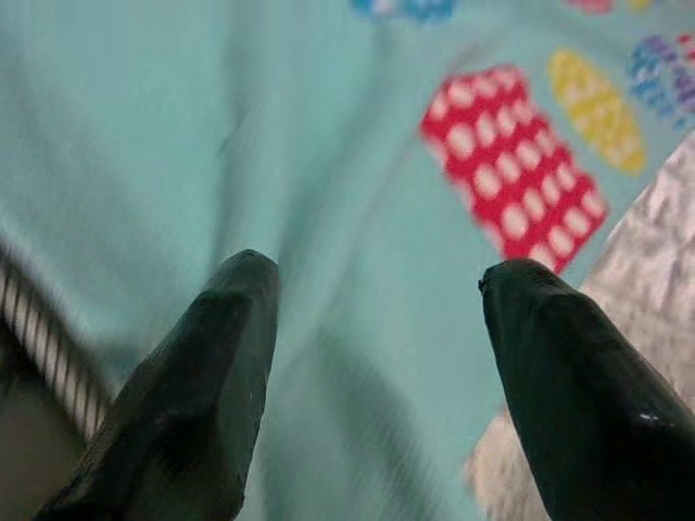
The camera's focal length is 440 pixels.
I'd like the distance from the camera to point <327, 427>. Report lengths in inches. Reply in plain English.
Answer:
From the viewpoint of this photo, point <327, 427> is 5.3in away.
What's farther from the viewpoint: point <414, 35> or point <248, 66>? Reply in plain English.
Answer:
In this photo, of point <414, 35> and point <248, 66>, the more distant one is point <414, 35>.
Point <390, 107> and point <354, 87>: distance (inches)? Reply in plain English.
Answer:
Measured in 3D, the distance from point <390, 107> to point <354, 87> is 0.8in.
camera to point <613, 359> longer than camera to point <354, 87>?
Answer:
No.
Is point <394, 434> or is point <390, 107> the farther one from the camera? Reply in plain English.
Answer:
Between point <394, 434> and point <390, 107>, the object deeper in the scene is point <390, 107>.
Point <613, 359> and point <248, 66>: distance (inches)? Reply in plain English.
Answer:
Taking depth into account, point <613, 359> and point <248, 66> are 6.6in apart.
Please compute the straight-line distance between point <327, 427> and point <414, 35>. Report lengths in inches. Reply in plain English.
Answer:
The distance from point <327, 427> to point <414, 35> is 9.0in.
